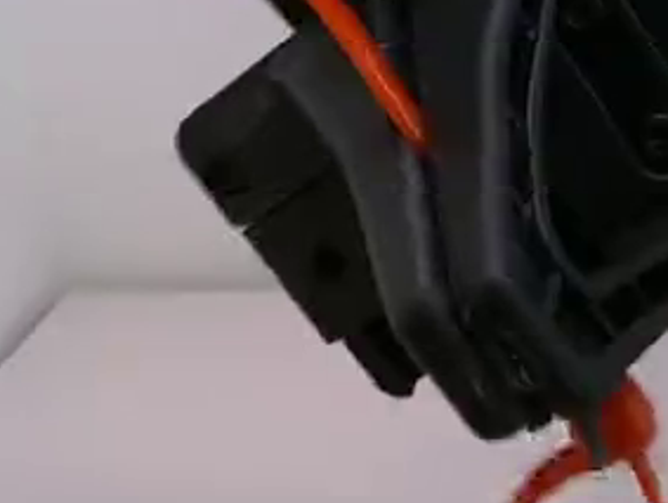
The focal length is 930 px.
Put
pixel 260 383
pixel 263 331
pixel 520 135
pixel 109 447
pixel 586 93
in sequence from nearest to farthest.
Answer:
pixel 520 135
pixel 586 93
pixel 109 447
pixel 260 383
pixel 263 331

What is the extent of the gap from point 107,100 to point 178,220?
0.135 meters

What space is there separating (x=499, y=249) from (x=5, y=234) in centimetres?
83.7

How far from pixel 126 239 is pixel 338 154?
0.874 m

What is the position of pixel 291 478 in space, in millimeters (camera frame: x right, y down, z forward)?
(-29, 156, 631)

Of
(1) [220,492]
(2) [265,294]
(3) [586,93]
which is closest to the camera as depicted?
(3) [586,93]

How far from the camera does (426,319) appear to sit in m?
0.080

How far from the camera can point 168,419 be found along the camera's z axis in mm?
715

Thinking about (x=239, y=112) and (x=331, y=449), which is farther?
(x=331, y=449)

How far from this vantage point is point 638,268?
4.62 inches

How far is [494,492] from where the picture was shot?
0.601 meters

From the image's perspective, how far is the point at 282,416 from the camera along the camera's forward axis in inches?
27.93

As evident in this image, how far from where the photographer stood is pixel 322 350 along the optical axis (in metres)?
0.816

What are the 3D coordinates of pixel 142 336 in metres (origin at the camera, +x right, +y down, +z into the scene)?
(-0.176, 0.079, 0.862)

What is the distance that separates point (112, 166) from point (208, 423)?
0.330 meters

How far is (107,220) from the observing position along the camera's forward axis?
37.30 inches

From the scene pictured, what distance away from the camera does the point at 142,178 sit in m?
0.925

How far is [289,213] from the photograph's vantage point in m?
0.152

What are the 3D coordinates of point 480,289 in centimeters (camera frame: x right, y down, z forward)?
(1.2, 0.3, 7.7)

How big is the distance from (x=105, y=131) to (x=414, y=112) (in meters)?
0.848

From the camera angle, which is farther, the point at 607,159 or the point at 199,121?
the point at 199,121

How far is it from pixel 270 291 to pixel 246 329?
92 mm
